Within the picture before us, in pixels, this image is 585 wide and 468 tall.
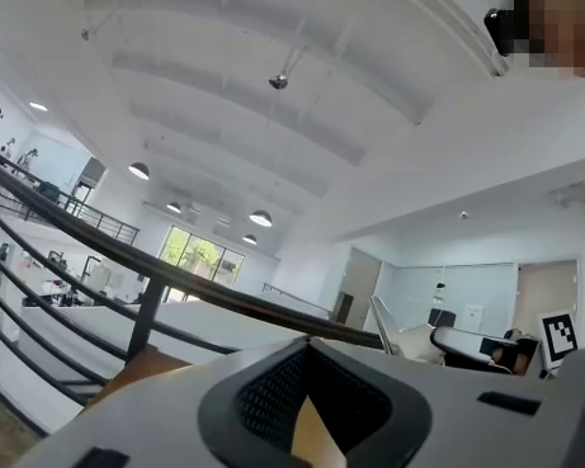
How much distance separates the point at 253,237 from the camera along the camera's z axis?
6975mm

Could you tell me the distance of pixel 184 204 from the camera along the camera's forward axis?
661.4 centimetres

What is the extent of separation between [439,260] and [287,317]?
3.69 meters

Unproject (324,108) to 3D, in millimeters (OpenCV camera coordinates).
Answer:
(481, -2023, 2748)

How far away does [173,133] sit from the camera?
4.23 metres

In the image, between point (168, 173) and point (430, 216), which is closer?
point (430, 216)

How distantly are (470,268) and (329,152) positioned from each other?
11.037 ft

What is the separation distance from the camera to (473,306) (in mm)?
2138

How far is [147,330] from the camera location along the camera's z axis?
0.59 meters

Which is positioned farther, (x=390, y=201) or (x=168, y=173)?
(x=168, y=173)

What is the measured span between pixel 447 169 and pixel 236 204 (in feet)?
20.61

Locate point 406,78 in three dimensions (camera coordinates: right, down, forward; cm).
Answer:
(135.8, -194.9, 175.4)

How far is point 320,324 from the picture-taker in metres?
0.76

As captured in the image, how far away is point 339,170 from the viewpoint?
13.033 ft

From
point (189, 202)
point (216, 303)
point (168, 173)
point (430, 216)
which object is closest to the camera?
point (216, 303)

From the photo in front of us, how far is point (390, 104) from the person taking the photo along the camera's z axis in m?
2.01

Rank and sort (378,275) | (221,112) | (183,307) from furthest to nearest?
1. (378,275)
2. (221,112)
3. (183,307)

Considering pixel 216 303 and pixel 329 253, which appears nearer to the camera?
pixel 216 303

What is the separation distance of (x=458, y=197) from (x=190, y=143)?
18.188 feet

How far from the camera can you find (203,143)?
4.40 m

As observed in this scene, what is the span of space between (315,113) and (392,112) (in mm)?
1240

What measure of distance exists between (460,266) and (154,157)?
26.803 feet

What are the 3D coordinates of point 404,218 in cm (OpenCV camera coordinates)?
(121.9, -17.7, 189.9)
